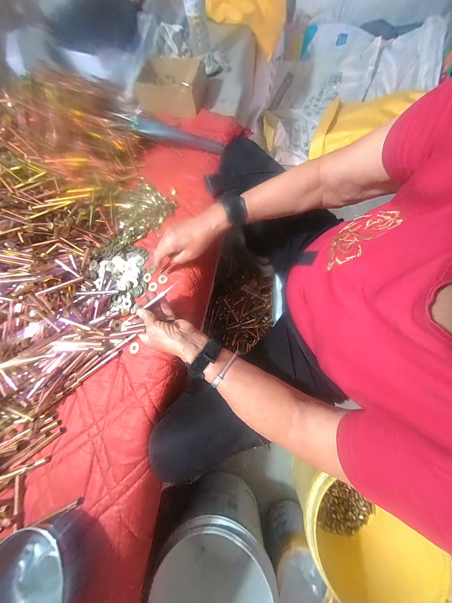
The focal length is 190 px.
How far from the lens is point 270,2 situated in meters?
0.756

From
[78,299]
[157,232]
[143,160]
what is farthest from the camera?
[143,160]

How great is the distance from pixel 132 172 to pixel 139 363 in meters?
0.509

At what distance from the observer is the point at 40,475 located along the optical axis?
33.0 centimetres

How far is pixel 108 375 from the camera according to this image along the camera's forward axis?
0.371m

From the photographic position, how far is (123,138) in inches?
20.31

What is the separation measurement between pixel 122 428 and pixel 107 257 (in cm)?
35.0

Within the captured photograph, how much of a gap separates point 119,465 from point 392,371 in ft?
1.372

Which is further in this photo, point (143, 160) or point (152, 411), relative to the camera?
point (143, 160)

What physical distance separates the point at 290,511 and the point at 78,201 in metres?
1.099

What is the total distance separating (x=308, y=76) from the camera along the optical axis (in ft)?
3.742

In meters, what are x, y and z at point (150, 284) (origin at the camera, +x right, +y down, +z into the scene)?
(-0.167, -0.036, 0.422)

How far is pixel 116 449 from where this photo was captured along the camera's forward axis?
0.326 m

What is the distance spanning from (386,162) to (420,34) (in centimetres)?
166.1

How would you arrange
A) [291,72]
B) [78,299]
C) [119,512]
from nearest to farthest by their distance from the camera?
[119,512], [78,299], [291,72]

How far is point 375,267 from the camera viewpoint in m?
0.213

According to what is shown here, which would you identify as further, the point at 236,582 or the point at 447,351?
the point at 236,582

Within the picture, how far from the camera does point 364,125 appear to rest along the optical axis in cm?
85.8

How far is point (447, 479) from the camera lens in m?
0.132

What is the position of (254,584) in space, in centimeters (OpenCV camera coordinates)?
(8.3, 83.7, 56.5)

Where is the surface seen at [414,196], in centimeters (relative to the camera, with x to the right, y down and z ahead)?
(19.0, -10.5, 19.2)

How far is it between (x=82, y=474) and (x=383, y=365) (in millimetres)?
481
